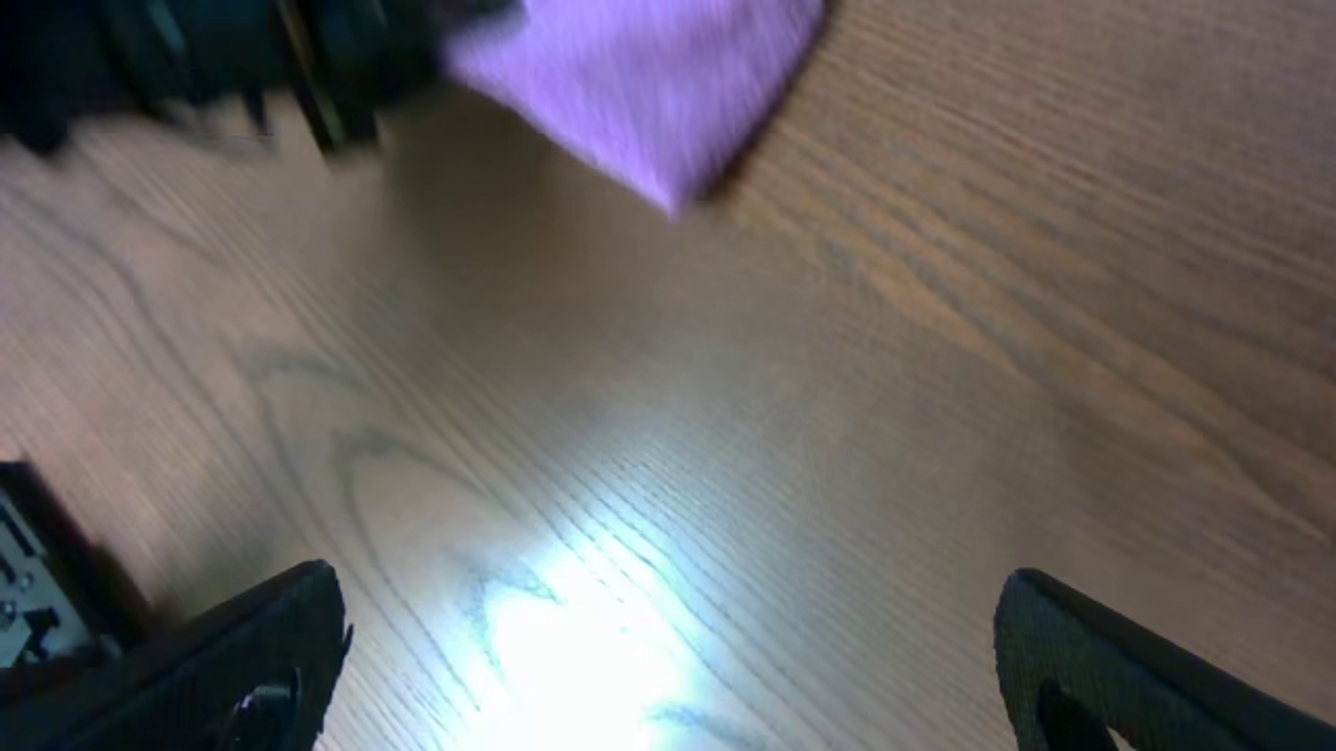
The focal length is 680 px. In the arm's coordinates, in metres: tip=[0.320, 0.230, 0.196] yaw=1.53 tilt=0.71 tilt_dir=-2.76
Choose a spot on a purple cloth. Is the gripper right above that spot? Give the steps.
Purple cloth: pixel (648, 80)
Where the gripper would land: (823, 551)
Offset right in the picture ≈ -0.069 m
Offset up in the picture ≈ 0.214 m
Picture right, in the arm's axes = (cos(yaw), sin(yaw)) = (cos(1.53), sin(1.53)) = (0.041, 0.999)
Picture up, in the arm's axes = (-sin(yaw), cos(yaw)) = (-0.999, 0.041)
Move = offset right * picture right + offset up * picture up = -0.069 * (0.041, 0.999) + 0.214 * (-0.999, 0.041) = (-0.217, -0.060) m
New position = tip + move = (0.320, 0.230) + (-0.217, -0.060) = (0.103, 0.170) m
Length of the move = sqrt((-0.217)^2 + (-0.060)^2) = 0.225 m
Lined up (within 0.02 m)? 0.225 >= 0.02, so no
